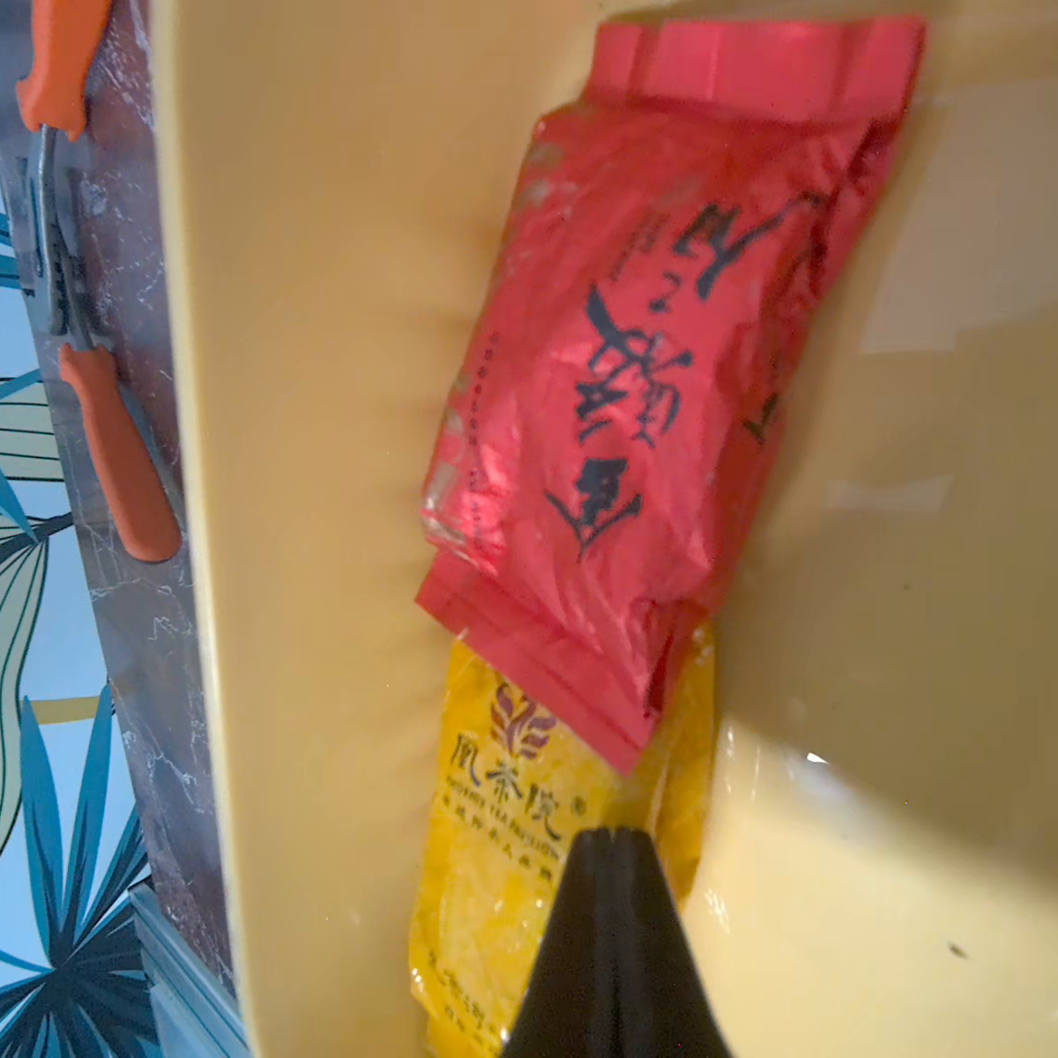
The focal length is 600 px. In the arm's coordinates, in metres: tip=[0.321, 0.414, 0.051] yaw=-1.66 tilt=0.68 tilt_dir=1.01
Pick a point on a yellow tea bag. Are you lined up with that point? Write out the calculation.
Yellow tea bag: at (499, 825)
Going straight down, the gripper lands at: (673, 794)
Error right in the image ≈ -0.025 m
Error up in the image ≈ -0.004 m
Image right, in the arm's axes = (cos(yaw), sin(yaw)) = (cos(-1.66), sin(-1.66)) = (-0.089, -0.996)
Image up, in the arm's axes = (-sin(yaw), cos(yaw)) = (0.996, -0.089)
Move = error right × image right + error up × image up = -0.025 × (-0.089, -0.996) + (-0.004) × (0.996, -0.089) = (-0.002, 0.025) m
Goal = tip + move = (0.321, 0.414) + (-0.002, 0.025) = (0.319, 0.439) m
Length of the move = √((-0.002)² + 0.025²) = 0.025 m
Lined up (within 0.02 m)? 0.025 ≥ 0.02, so no
